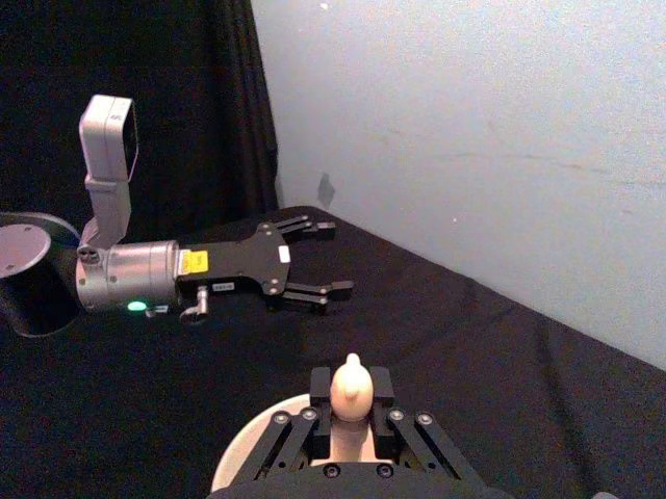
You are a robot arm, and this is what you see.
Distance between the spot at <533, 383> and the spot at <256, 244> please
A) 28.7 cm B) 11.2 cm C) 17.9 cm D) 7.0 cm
A
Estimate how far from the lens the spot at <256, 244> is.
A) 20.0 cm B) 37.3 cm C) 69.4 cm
B
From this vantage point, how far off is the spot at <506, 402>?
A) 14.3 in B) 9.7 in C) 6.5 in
A
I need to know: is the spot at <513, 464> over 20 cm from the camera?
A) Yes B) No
A
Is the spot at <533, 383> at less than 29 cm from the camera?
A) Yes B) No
B
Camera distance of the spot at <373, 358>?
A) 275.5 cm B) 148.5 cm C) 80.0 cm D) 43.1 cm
D
